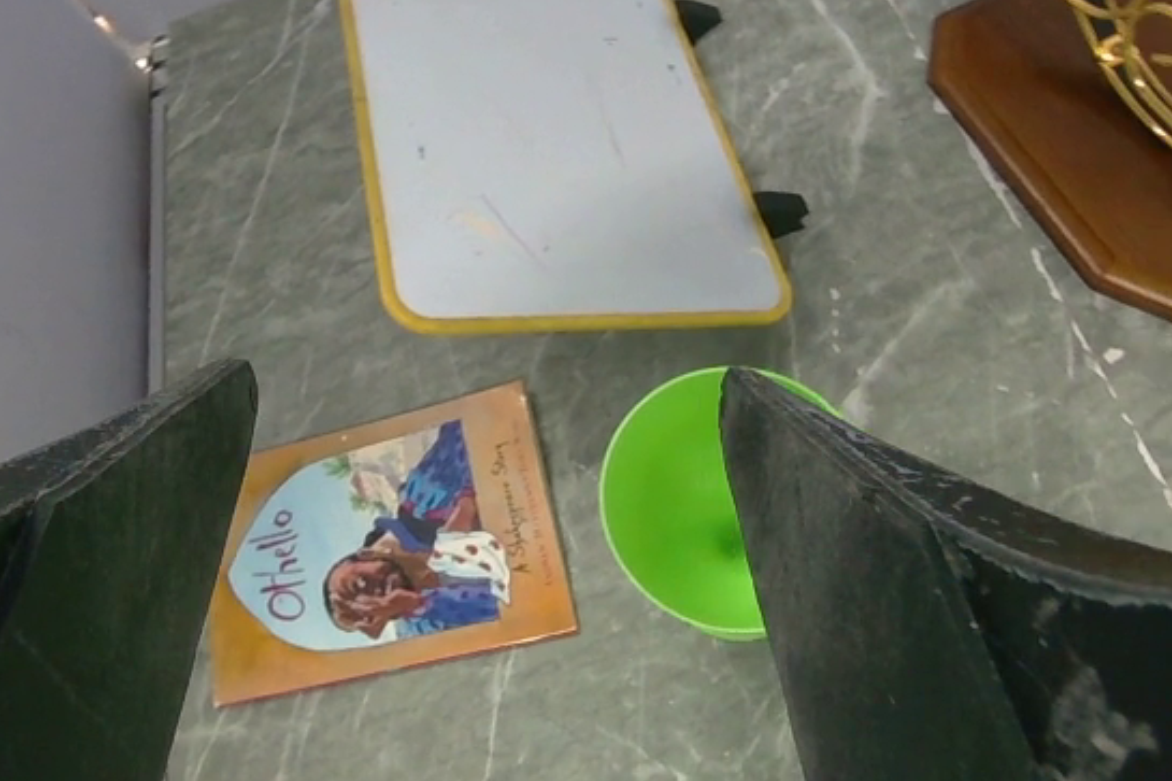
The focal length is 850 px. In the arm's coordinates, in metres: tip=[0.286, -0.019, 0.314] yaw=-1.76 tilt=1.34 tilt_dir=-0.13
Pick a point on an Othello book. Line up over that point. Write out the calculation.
Othello book: pixel (392, 543)
Where the gripper would land: (608, 530)
Error right in the image ≈ -0.134 m
Error up in the image ≈ 0.025 m
Image right, in the arm's axes = (cos(yaw), sin(yaw)) = (cos(-1.76), sin(-1.76)) = (-0.188, -0.982)
Image up, in the arm's axes = (-sin(yaw), cos(yaw)) = (0.982, -0.188)
Move = error right × image right + error up × image up = -0.134 × (-0.188, -0.982) + 0.025 × (0.982, -0.188) = (0.050, 0.127) m
Goal = tip + move = (0.286, -0.019) + (0.050, 0.127) = (0.336, 0.108) m
Length of the move = √(0.050² + 0.127²) = 0.136 m
Lined up to begin with (within 0.02 m)? 0.136 ≥ 0.02, so no
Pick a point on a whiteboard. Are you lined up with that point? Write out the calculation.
Whiteboard: pixel (560, 188)
Where the gripper would land: (608, 530)
Error right in the image ≈ -0.024 m
Error up in the image ≈ 0.178 m
Image right, in the arm's axes = (cos(yaw), sin(yaw)) = (cos(-1.76), sin(-1.76)) = (-0.188, -0.982)
Image up, in the arm's axes = (-sin(yaw), cos(yaw)) = (0.982, -0.188)
Move = error right × image right + error up × image up = -0.024 × (-0.188, -0.982) + 0.178 × (0.982, -0.188) = (0.179, -0.010) m
Goal = tip + move = (0.286, -0.019) + (0.179, -0.010) = (0.465, -0.029) m
Length of the move = √(0.179² + (-0.010)²) = 0.179 m
Lined up (within 0.02 m)? 0.179 ≥ 0.02, so no
